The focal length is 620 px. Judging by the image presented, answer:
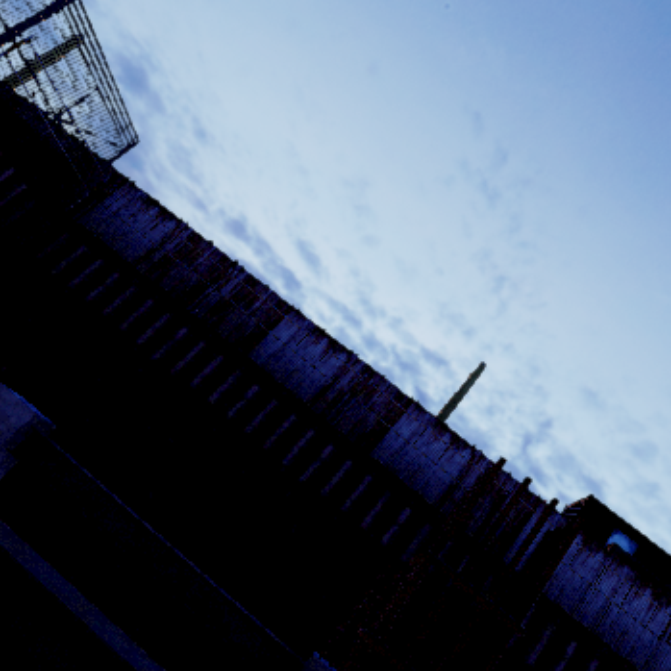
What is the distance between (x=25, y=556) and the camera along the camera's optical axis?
2.77 m

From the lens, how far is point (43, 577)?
267cm

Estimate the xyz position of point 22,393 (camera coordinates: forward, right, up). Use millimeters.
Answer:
(13054, -6057, -1208)

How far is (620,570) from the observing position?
13.6 meters

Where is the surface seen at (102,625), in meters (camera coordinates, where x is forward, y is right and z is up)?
(2.66, -0.95, -1.23)

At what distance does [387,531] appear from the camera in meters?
11.8

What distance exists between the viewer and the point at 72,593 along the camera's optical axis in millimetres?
2768

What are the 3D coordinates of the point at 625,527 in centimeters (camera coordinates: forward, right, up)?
(1877, 959, -634)

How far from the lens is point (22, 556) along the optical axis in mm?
2726

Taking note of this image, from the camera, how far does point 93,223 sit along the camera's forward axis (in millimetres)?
17593

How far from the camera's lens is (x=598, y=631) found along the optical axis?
43.0 feet

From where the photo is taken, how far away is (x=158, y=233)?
17.5 meters
